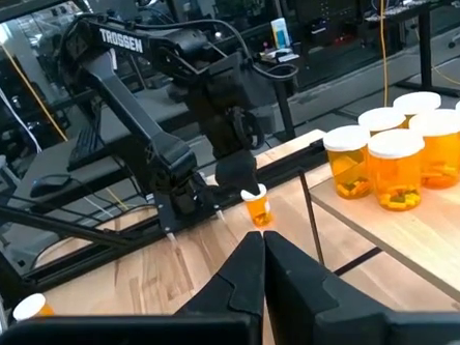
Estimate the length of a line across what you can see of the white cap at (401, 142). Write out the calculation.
True span: about 4.6 cm
Endpoints: (368, 150), (422, 138)
Span in pixels = sqrt((422 - 368)^2 + (150 - 138)^2) = 55 px
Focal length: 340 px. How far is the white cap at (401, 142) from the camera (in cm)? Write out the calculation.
Depth = focal length * true span / span in pixels = 340 * 4.6 / 55 = 28.4 cm
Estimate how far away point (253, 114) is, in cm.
50.0
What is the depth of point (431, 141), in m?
0.296
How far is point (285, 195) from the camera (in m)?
0.681
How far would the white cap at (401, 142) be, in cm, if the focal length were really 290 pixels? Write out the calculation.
Depth = focal length * true span / span in pixels = 290 * 4.6 / 55 = 24.3 cm
